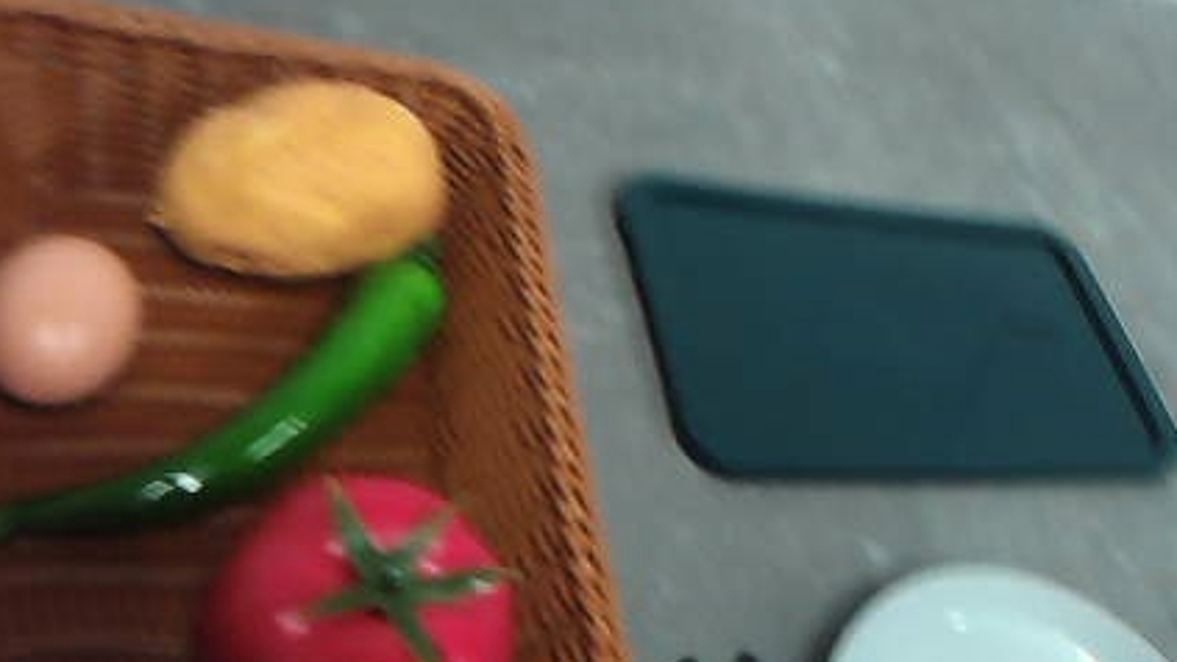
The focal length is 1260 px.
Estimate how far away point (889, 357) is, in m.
0.573
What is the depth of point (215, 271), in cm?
43.8
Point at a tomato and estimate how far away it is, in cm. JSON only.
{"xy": [354, 627], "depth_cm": 31.1}
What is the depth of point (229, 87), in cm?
44.6
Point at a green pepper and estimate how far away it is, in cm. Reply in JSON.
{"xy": [393, 312], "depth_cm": 42.1}
